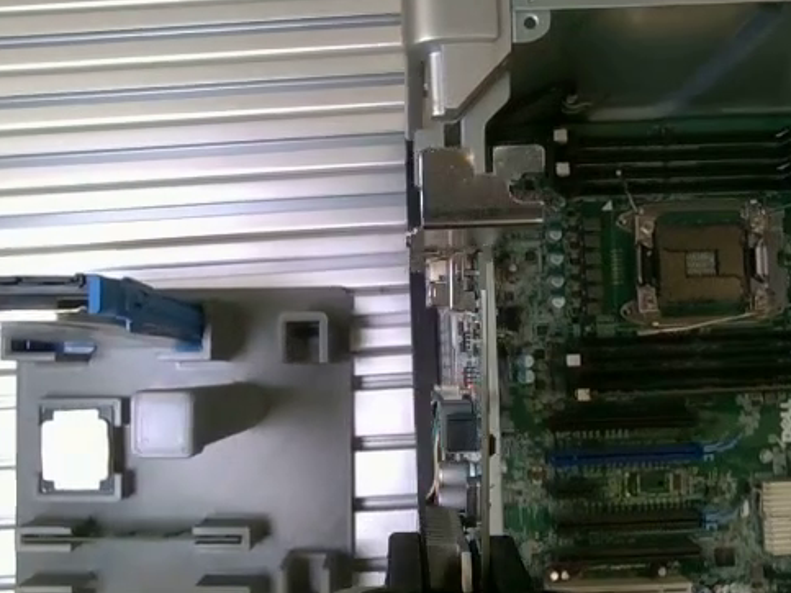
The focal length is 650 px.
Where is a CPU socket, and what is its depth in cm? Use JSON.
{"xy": [708, 251], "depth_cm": 39.7}
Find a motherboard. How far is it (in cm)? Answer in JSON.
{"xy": [711, 312], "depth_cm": 39.5}
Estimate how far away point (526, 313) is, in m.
0.40
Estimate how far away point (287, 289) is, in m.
0.42
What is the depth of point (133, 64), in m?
0.43
